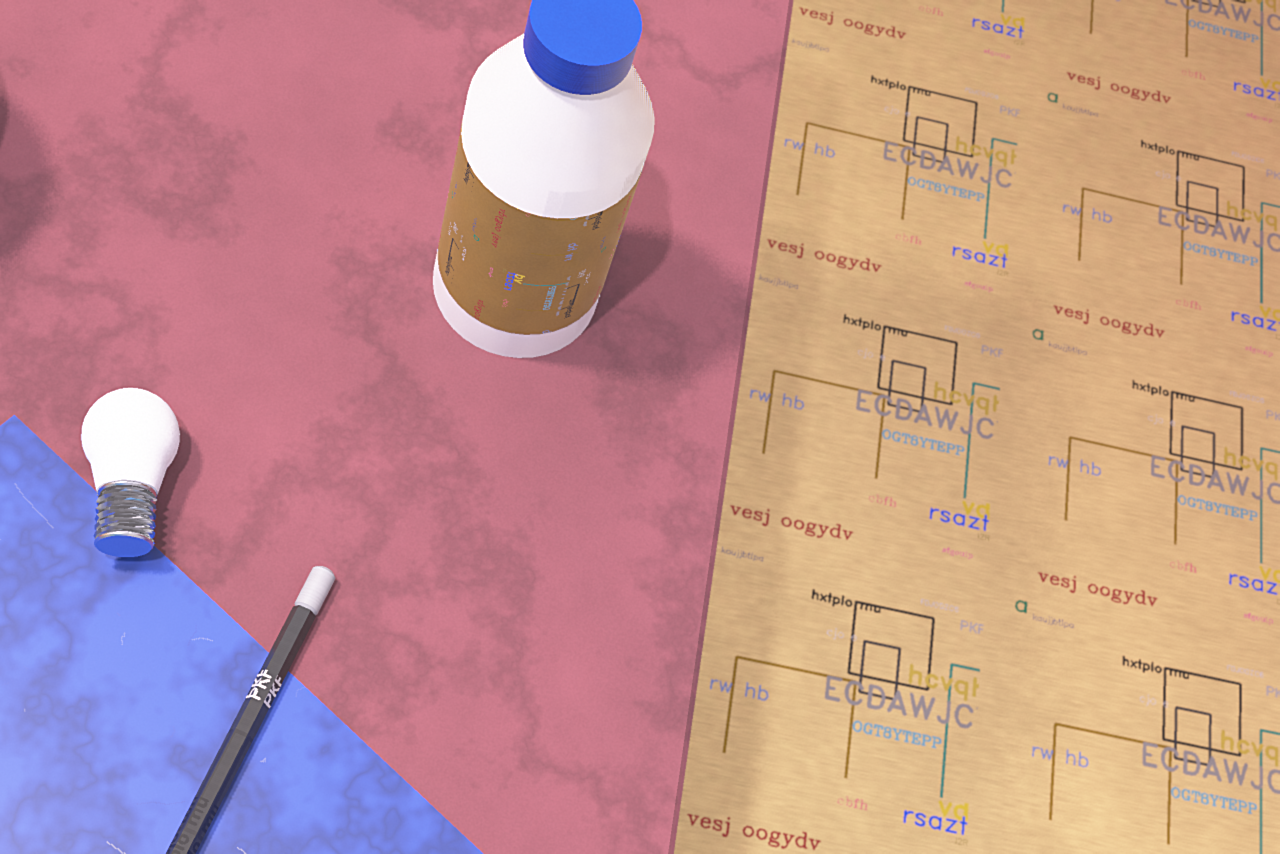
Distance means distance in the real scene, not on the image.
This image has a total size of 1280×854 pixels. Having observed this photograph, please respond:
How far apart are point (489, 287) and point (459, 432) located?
48mm

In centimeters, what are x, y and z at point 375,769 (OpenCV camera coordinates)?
(-7.5, 9.7, 58.6)

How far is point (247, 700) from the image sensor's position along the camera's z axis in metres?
0.583

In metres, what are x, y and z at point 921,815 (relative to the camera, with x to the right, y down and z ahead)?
(0.192, 0.264, 1.416)

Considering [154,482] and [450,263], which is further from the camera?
[450,263]

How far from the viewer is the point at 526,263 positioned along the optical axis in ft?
1.986

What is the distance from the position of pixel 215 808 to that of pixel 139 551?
0.253 ft

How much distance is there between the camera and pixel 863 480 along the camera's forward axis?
5.007 feet

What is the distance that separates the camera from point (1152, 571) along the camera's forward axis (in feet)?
5.044

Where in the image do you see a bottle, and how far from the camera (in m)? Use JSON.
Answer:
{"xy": [544, 178], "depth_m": 0.569}

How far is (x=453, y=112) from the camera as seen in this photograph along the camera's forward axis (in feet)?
2.273

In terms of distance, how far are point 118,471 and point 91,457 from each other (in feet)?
0.040

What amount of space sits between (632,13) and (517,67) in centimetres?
3.5

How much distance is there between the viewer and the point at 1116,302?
164.2 cm

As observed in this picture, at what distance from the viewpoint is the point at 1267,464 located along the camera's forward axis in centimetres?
160.0

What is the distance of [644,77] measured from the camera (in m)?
0.714

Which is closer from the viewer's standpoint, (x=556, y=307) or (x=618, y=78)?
(x=618, y=78)

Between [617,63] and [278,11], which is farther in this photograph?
[278,11]
